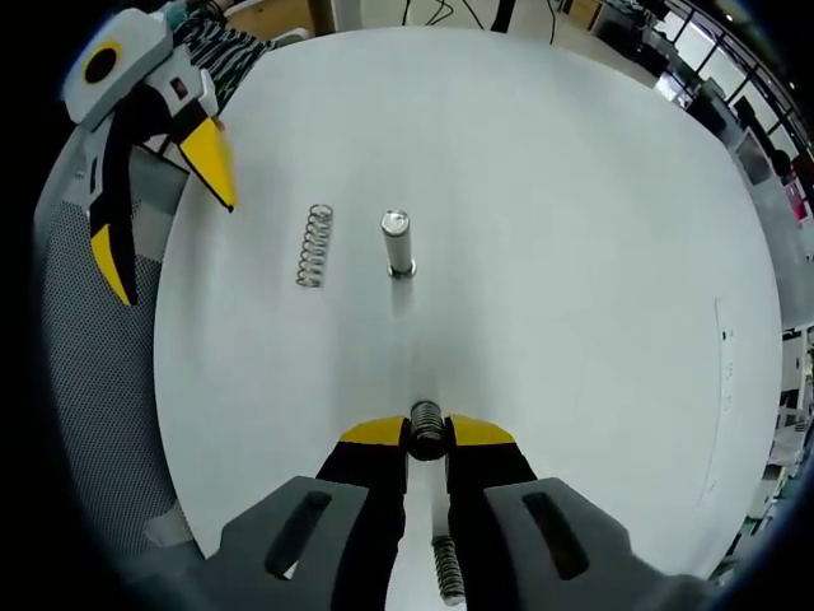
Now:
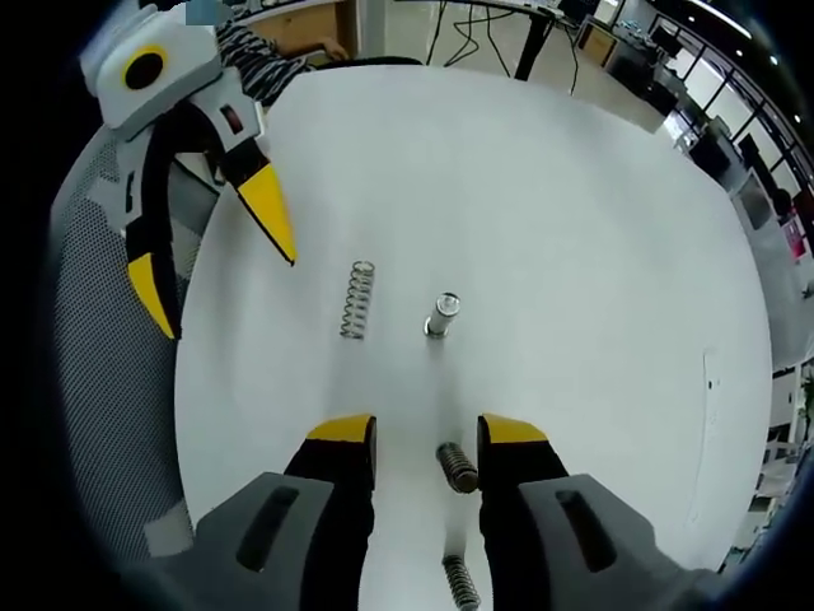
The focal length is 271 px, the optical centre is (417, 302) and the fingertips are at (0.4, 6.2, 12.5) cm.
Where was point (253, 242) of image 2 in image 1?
[218, 211]
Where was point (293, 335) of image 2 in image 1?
[252, 293]
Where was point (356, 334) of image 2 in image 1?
[313, 281]
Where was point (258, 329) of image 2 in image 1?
[222, 293]
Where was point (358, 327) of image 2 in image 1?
[315, 274]
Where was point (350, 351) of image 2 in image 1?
[308, 301]
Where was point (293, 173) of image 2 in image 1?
[255, 142]
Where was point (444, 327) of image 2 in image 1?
[410, 264]
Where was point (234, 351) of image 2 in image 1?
[201, 322]
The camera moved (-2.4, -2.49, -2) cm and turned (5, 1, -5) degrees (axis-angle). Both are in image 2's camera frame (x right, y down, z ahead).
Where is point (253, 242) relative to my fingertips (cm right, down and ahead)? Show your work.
Match in image 1: (218, 211)
Lens distortion: too large to triangulate
Depth ≈ 19.5 cm
Right of the camera ≈ -13.9 cm
Down from the camera ≈ -5.1 cm
Offset = (right, down, depth) − fingertips = (-13.9, -5.1, 19.5) − (0.4, 6.2, 12.5) = (-14.3, -11.3, 7.0) cm
Between the fingers? no
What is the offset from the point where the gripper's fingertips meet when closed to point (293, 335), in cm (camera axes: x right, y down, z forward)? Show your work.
Match in image 1: (252, 293)
Lens distortion: too large to triangulate
Depth ≈ 17.5 cm
Right of the camera ≈ -8.7 cm
Down from the camera ≈ 2.3 cm
Offset = (right, down, depth) − fingertips = (-8.7, 2.3, 17.5) − (0.4, 6.2, 12.5) = (-9.1, -3.9, 5.0) cm
Between the fingers? no
